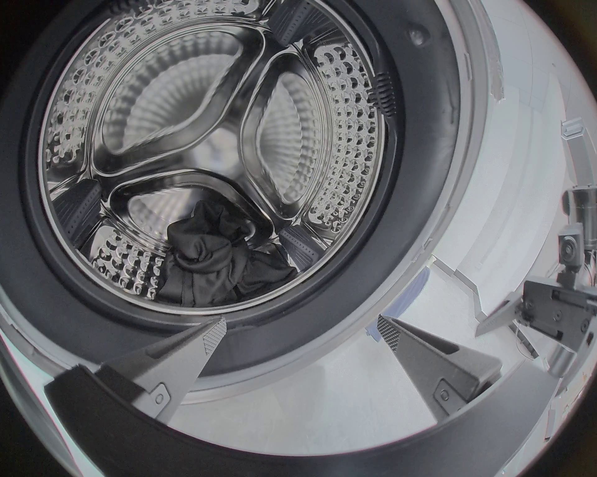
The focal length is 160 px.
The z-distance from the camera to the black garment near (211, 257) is 222 millimetres.
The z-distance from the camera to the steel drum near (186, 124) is 190 millimetres.
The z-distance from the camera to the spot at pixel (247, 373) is 126 millimetres.
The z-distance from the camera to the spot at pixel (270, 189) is 346 millimetres.
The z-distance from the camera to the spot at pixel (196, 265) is 212 millimetres.
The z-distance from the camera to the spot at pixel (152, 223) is 258 millimetres.
